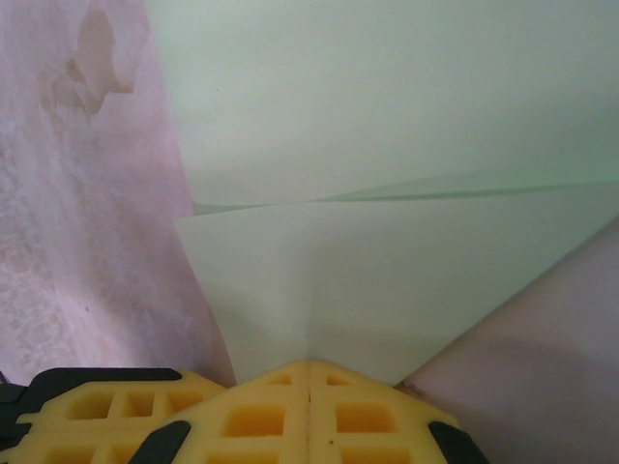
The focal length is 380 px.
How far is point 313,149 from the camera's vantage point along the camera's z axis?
0.07 m

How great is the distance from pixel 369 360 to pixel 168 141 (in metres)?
0.08

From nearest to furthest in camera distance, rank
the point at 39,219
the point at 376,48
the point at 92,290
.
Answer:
the point at 376,48, the point at 92,290, the point at 39,219

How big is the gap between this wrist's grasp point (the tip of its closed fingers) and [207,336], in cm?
4.3

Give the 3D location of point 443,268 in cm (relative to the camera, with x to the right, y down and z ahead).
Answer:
(2.2, 0.5, 6.4)

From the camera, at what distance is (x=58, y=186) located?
17.1 centimetres

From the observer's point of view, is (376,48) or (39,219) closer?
(376,48)

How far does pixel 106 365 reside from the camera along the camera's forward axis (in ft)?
0.64

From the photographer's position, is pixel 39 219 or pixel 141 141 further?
pixel 39 219

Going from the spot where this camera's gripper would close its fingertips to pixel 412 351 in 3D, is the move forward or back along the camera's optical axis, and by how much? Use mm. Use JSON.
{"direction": "back", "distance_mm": 21}

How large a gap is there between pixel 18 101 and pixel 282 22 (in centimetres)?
16.7

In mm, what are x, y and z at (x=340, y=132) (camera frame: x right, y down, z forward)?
(6, -19, 69)

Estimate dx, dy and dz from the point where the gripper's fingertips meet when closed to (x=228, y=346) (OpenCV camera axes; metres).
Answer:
(-0.025, -0.002, 0.020)

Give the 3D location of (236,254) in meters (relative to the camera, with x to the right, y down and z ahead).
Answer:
(-0.019, 0.005, 0.099)

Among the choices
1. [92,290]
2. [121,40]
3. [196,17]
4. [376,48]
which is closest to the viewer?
[376,48]

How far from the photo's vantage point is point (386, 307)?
0.07 metres

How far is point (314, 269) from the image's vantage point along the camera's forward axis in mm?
83

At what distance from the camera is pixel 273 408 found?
0.07 metres

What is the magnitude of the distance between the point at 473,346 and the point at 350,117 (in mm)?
45

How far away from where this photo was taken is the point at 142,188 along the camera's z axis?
0.12 metres

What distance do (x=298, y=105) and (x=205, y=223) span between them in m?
0.05

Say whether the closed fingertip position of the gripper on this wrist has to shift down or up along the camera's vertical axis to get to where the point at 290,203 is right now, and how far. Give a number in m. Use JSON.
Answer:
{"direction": "up", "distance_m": 0.042}

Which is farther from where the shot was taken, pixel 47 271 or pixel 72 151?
pixel 47 271

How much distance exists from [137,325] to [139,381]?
1.90 inches

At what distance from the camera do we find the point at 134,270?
142mm

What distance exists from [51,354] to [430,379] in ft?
0.97

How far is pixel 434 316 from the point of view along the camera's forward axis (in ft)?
0.22
